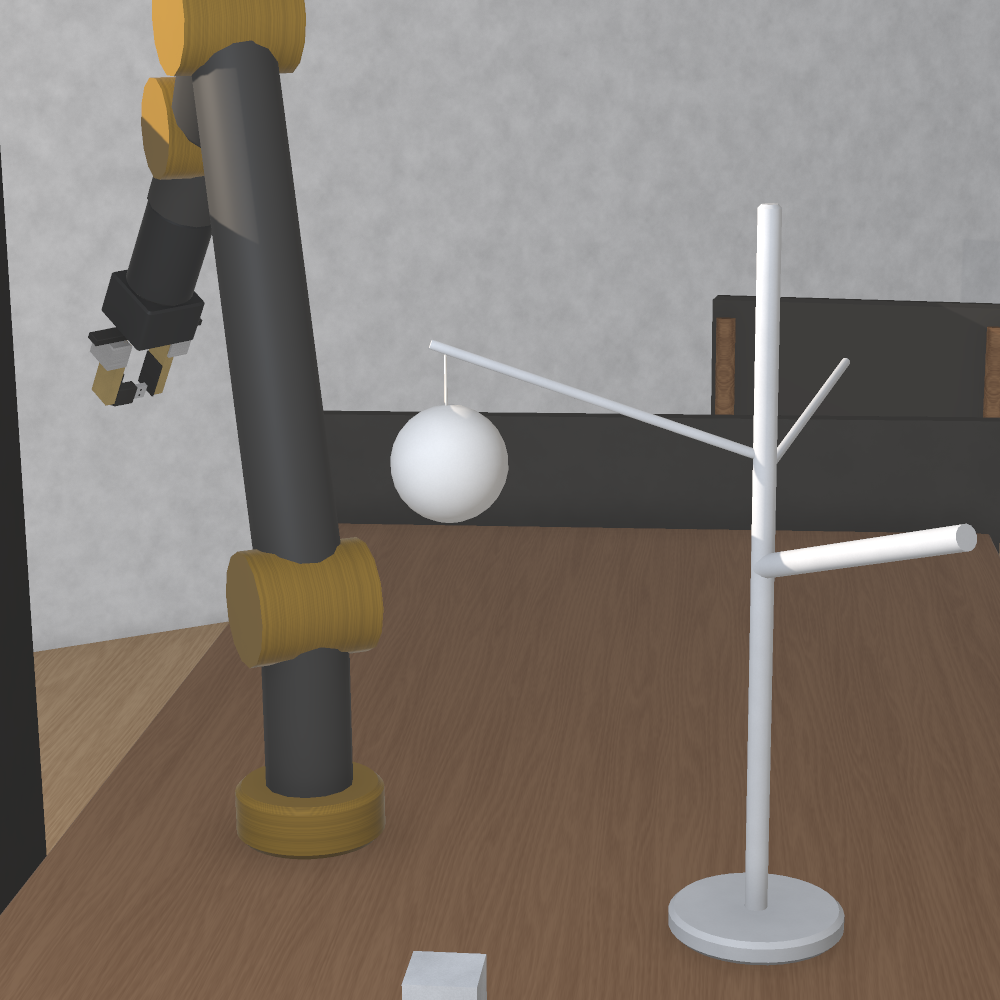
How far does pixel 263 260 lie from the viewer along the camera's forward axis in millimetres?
1319

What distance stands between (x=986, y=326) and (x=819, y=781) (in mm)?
1593

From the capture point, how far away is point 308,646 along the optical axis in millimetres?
1314

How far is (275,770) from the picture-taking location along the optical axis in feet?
4.42

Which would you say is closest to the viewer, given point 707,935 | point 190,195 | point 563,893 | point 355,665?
point 707,935

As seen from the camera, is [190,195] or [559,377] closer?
[190,195]

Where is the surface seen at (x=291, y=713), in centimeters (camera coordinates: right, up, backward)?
(-13.2, -13.5, -132.9)

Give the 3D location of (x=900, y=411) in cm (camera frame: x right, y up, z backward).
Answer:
(56.7, 12.5, -298.0)

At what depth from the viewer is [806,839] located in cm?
135.6

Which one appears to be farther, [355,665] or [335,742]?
[355,665]

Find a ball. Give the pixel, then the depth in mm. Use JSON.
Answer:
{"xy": [449, 463], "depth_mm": 1125}

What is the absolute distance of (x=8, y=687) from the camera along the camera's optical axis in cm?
218.8

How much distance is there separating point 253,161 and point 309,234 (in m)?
3.03

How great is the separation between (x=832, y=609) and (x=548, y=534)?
36.7 centimetres

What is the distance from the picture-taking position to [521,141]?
4512 millimetres

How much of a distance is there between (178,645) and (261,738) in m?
2.75

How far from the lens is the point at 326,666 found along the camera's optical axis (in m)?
1.32

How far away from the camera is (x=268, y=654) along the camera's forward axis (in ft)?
4.28
